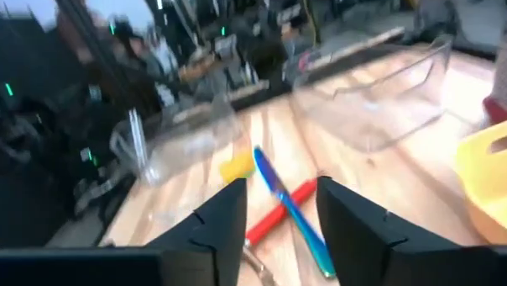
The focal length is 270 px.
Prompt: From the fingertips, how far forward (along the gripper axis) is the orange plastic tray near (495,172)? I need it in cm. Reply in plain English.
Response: 11.2 cm or so.

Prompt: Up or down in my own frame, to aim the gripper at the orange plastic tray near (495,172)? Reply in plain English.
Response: The gripper should go down.

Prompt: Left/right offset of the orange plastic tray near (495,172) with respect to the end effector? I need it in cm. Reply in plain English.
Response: 18.7 cm to the right, roughly.

